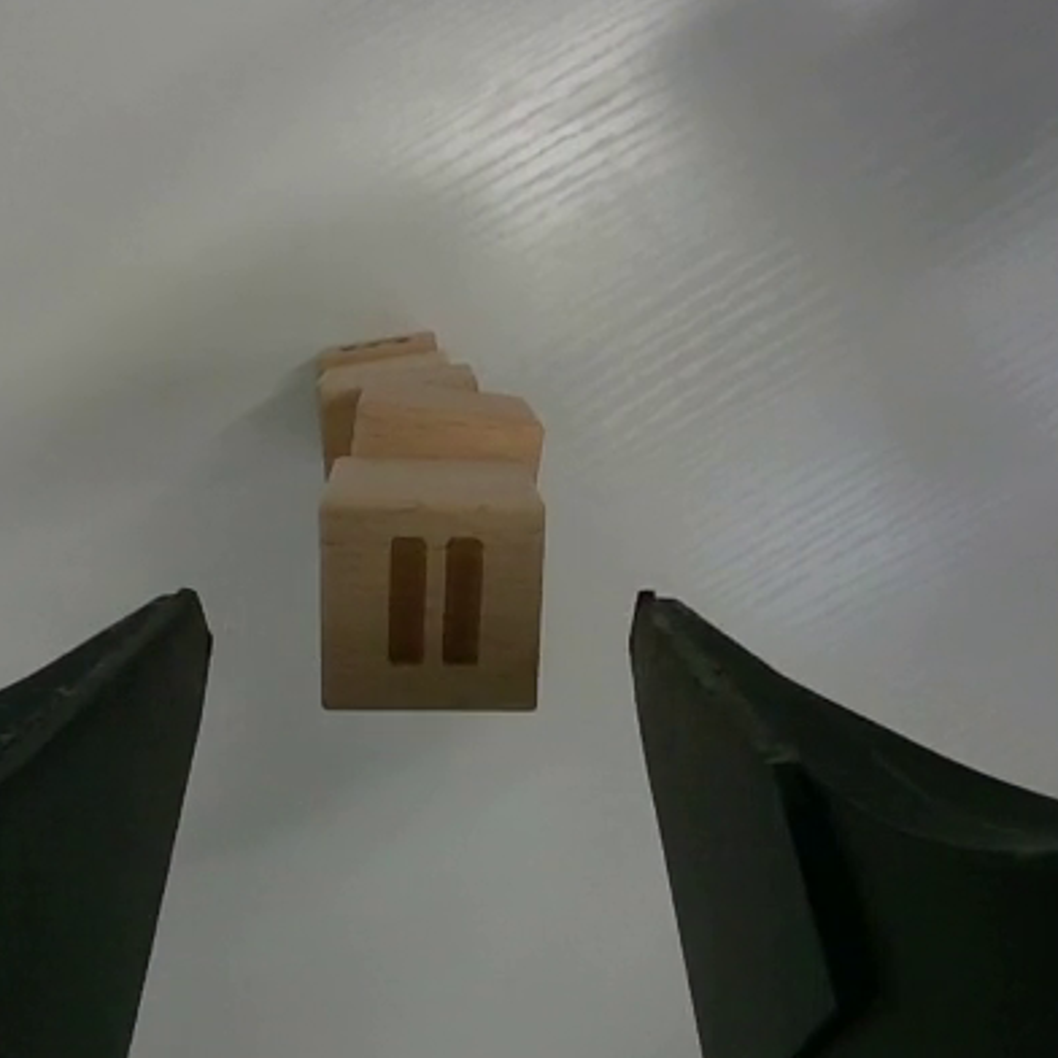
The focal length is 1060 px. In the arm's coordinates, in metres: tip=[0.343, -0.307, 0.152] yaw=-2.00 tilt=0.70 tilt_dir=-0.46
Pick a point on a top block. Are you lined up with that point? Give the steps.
Top block: pixel (430, 600)
Spot straight below the gripper: (413, 615)
Offset right in the picture ≈ 0.003 m
Offset up in the picture ≈ 0.006 m
Picture right, in the arm's axes = (cos(yaw), sin(yaw)) = (cos(-2.00), sin(-2.00)) = (-0.416, -0.909)
Picture up, in the arm's axes = (-sin(yaw), cos(yaw)) = (0.909, -0.416)
Move = offset right · picture right + offset up · picture up = 0.003 · (-0.416, -0.909) + 0.006 · (0.909, -0.416) = (0.004, -0.005) m
New position = tip + move = (0.343, -0.307) + (0.004, -0.005) = (0.347, -0.312) m
Length of the move = √(0.004² + (-0.005)²) = 0.006 m
Lined up (within 0.02 m)? 0.006 < 0.02, so yes
